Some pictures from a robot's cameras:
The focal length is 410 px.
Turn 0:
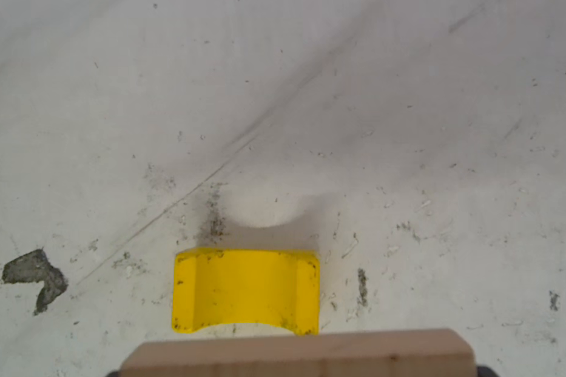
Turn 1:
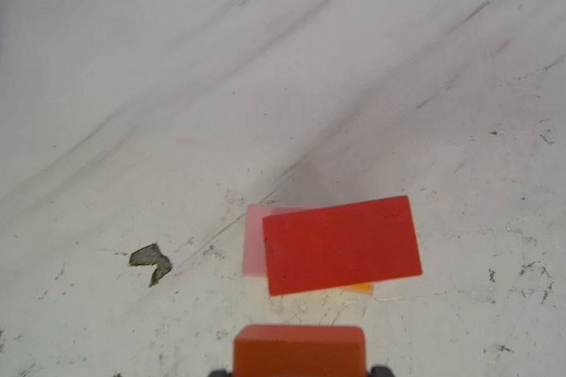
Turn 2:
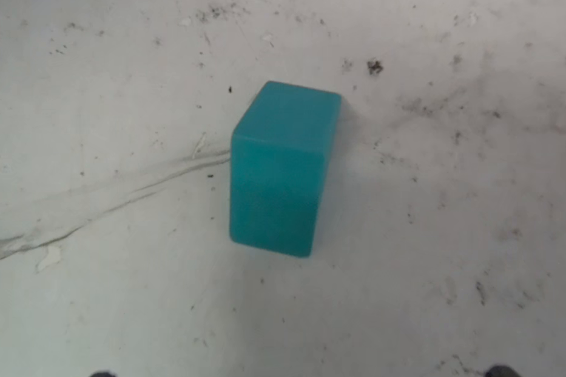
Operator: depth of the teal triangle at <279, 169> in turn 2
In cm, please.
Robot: It's 12.6 cm away.
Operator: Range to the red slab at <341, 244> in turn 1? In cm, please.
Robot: Looks like 16.0 cm.
